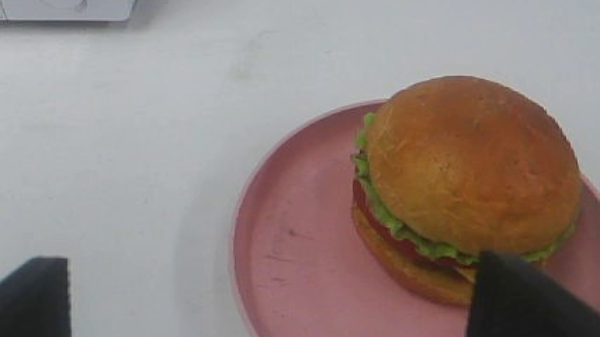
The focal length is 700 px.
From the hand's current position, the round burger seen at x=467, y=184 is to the right.
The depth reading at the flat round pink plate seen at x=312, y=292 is 389 mm.
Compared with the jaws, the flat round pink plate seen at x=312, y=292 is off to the right.
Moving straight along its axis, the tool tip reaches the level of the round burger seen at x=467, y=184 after 191 mm.
